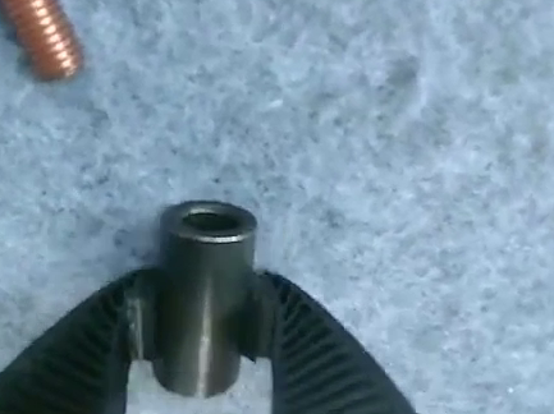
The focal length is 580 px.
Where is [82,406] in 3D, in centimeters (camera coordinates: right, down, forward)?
(-2.8, 2.9, 8.6)

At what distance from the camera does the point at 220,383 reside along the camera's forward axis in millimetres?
120

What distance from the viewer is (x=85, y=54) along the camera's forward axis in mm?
112

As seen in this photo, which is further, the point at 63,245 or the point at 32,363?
the point at 63,245

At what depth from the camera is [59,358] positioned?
0.094m

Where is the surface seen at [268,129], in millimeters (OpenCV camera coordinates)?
(-2, -17, 123)

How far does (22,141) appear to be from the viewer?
0.119 meters

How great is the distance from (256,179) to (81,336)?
4.9cm

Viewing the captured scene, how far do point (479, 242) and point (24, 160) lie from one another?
0.342 ft

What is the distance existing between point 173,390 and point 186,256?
30 mm

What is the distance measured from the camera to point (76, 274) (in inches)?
5.25

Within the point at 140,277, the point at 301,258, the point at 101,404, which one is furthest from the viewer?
the point at 301,258

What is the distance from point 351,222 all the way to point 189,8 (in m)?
0.060

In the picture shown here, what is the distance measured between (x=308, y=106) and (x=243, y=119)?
1.4 cm

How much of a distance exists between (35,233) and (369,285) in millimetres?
79

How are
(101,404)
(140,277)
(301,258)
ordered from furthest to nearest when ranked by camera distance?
1. (301,258)
2. (140,277)
3. (101,404)

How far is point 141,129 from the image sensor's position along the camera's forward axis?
0.120 metres

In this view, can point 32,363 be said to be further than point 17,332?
No

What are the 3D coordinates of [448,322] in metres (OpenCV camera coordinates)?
(0.042, 0.029, 0.148)

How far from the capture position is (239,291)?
0.115 metres

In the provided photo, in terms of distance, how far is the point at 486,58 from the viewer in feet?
0.395

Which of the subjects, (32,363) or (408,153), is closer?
(32,363)

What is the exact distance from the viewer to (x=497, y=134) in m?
0.128
